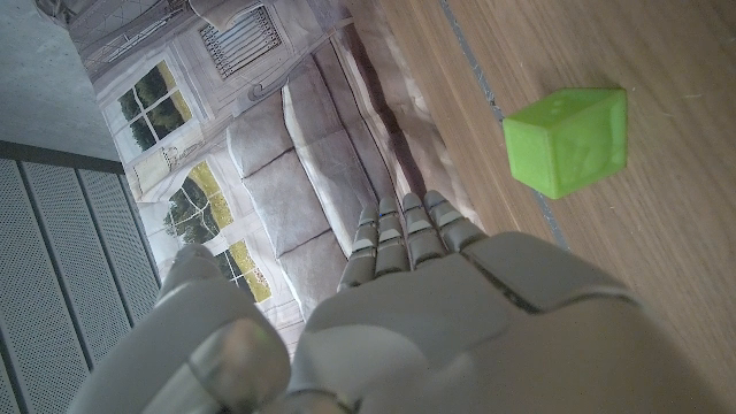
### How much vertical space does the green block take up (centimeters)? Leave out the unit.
5.5

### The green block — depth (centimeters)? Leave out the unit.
17.9

